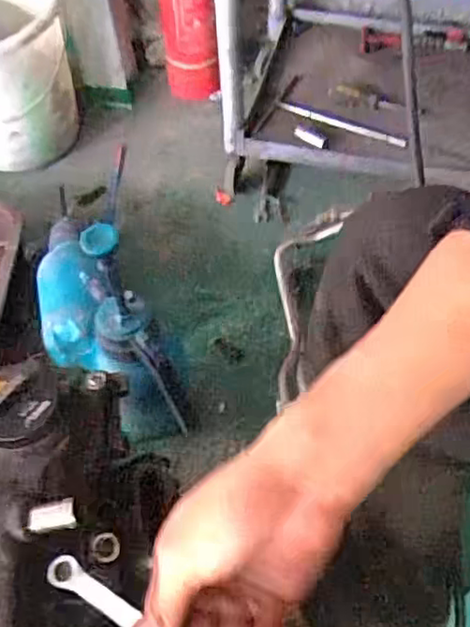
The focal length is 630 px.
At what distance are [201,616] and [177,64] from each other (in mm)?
1302

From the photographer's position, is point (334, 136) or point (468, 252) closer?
point (468, 252)

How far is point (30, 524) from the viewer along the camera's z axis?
0.348 metres

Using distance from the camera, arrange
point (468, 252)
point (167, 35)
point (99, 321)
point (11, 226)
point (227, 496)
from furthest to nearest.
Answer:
point (167, 35)
point (11, 226)
point (99, 321)
point (468, 252)
point (227, 496)

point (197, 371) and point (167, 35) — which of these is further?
point (167, 35)

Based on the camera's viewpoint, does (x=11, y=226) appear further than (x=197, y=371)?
Yes

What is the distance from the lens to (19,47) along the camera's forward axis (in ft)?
3.705

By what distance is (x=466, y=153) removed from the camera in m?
1.213

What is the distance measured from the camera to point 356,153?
1.202 meters

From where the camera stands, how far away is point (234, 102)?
3.932 ft

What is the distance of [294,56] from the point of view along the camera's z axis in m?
1.390

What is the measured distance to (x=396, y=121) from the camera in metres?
1.287

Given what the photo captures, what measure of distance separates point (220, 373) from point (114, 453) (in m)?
0.621

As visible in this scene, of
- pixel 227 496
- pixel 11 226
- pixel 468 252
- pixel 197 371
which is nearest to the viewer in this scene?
pixel 227 496

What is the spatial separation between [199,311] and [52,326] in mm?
271

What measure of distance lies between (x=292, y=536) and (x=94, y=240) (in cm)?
47.4

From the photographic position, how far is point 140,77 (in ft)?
4.790

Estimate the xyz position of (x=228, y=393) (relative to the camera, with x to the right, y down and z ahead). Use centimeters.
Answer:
(-0.9, 13.5, 103.5)

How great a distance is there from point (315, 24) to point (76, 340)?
0.875 meters

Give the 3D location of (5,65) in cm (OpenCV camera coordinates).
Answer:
(-39.7, -42.4, 113.8)

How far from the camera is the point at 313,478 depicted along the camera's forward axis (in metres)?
0.289

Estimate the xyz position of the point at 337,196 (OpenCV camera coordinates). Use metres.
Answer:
(0.205, -0.229, 1.270)

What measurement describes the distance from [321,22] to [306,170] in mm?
381
